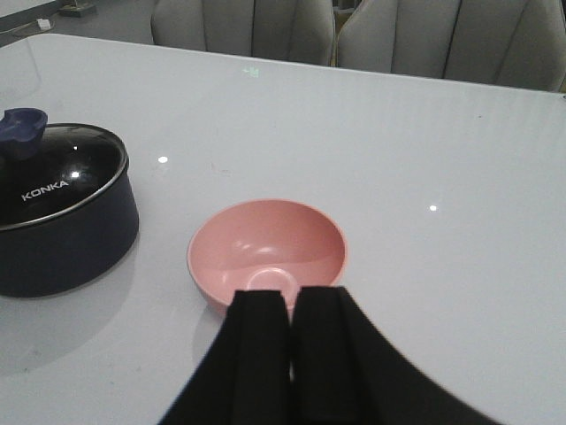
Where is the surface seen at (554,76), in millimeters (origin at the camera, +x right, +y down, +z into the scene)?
(540, -248, 867)

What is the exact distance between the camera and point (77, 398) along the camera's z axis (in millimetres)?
322

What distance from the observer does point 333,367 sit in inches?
3.34

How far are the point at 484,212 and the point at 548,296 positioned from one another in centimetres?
12.2

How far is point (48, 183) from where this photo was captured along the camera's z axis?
36.9 centimetres

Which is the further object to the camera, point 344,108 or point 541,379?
point 344,108

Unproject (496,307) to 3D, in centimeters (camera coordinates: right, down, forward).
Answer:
(18.9, 9.2, 38.5)

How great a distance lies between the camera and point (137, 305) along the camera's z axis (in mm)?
390

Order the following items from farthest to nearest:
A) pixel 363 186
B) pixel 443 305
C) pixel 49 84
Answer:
pixel 49 84 > pixel 363 186 > pixel 443 305

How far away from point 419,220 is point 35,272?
0.38m

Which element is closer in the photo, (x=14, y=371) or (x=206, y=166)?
(x=14, y=371)

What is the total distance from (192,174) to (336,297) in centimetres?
47.1

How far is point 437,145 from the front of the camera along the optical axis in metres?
0.61

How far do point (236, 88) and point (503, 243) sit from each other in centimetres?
51.3

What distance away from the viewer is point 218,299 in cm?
31.8

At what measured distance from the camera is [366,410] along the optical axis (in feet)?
0.24

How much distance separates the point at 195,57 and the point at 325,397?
2.999ft

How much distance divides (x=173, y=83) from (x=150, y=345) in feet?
1.83

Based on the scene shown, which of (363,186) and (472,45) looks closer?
(363,186)

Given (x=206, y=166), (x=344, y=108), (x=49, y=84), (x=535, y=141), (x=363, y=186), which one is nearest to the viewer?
(x=363, y=186)

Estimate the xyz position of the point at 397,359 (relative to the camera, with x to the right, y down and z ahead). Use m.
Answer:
(0.022, 0.029, 0.081)

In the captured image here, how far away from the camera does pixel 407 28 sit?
1.03 meters

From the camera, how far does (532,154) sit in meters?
0.59
